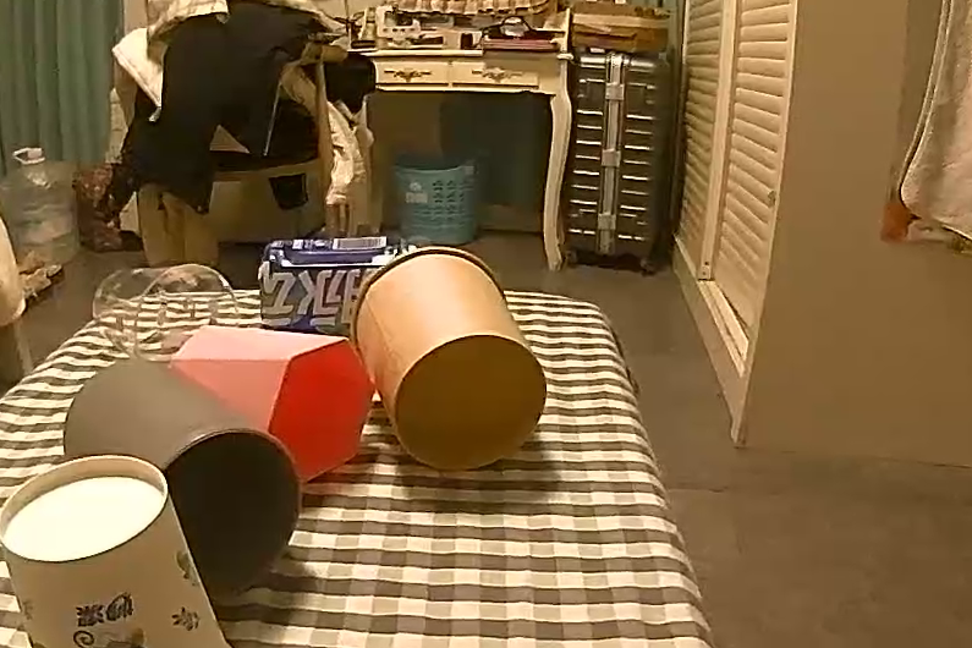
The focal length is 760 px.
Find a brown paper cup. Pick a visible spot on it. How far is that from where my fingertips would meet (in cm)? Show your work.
Where the fingertips would meet: pixel (492, 642), depth: about 12.9 cm
Brown paper cup: pixel (446, 356), depth: about 32.6 cm
Ahead = object depth - fingertip depth = 32.6 - 12.9 = 19.7 cm
Right of the fingertips: about -1.8 cm
Down from the fingertips: about -7.0 cm
Total distance = sqrt(ahead^2 + right^2 + down^2) = sqrt(19.7^2 + (-1.8)^2 + (-7.0)^2) = 21.0 cm
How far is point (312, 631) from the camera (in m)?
0.263
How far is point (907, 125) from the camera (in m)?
1.072
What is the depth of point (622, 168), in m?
2.257
